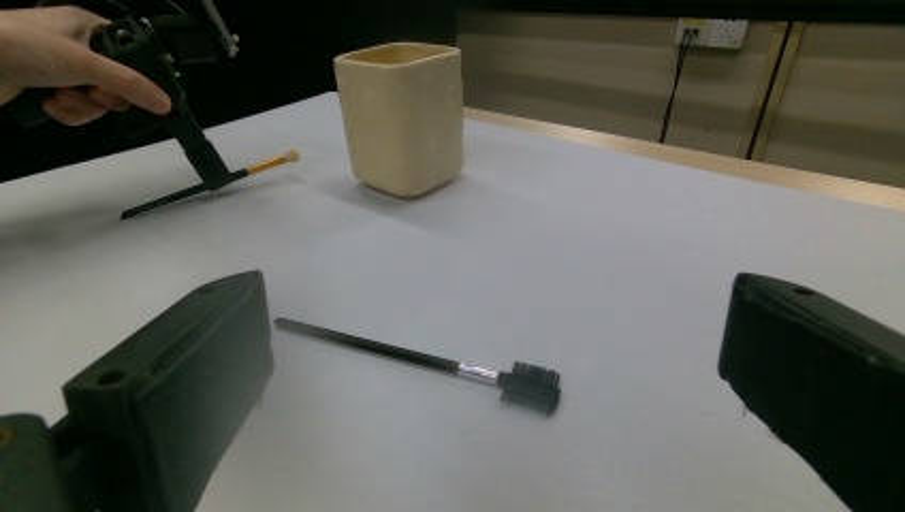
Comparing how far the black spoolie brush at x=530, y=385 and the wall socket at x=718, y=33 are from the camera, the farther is the wall socket.
